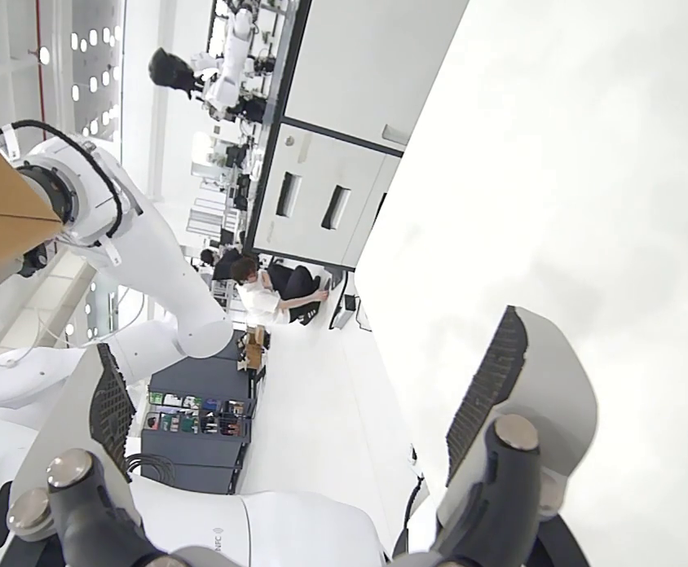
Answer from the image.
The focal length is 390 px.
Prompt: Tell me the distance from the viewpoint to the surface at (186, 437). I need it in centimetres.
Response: 533.1

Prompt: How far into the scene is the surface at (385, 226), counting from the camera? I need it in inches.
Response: 29.7

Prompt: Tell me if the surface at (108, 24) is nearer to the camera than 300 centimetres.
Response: no

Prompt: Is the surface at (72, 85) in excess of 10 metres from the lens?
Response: no

